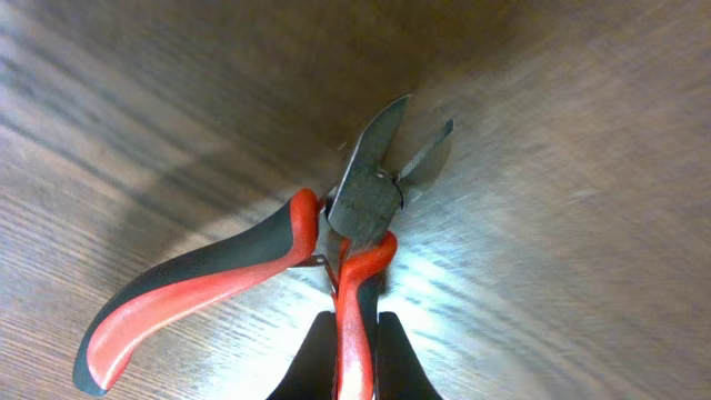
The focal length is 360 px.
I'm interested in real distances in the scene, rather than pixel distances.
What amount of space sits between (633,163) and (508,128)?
3.3 cm

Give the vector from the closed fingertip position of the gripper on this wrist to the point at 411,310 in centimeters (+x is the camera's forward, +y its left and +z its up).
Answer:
(1.3, -1.8, 0.1)

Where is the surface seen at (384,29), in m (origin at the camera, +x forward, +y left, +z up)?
(0.075, -0.007, 0.035)

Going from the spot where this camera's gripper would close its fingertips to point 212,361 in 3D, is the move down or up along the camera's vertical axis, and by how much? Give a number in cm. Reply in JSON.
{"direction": "down", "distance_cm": 1.9}

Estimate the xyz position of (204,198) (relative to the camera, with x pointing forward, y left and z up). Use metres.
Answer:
(0.093, 0.038, 0.000)

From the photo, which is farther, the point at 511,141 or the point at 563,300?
the point at 563,300

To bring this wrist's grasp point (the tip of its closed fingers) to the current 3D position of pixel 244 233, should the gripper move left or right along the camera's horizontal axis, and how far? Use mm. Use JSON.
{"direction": "left", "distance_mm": 26}

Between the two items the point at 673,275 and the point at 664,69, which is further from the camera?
the point at 673,275

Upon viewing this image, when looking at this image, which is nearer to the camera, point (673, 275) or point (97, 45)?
point (97, 45)

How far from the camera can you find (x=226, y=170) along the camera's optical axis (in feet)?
0.29

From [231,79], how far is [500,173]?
0.220 ft

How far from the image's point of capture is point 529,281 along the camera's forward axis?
10.2 cm

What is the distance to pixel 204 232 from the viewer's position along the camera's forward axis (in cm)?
9.7

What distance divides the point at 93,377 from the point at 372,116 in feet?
0.36

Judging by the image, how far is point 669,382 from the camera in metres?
0.12

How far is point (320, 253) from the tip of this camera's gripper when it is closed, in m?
0.02

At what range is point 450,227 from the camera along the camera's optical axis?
0.10 m

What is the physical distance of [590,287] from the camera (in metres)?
0.10

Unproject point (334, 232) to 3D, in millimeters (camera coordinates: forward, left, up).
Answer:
(94, 5, -9)

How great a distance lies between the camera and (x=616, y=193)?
3.55 inches

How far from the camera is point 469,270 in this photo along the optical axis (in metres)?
0.10

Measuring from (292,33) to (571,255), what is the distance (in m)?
0.09

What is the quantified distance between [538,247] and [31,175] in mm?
134

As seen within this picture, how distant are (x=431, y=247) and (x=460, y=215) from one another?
1.2 centimetres

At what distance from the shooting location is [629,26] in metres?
0.07
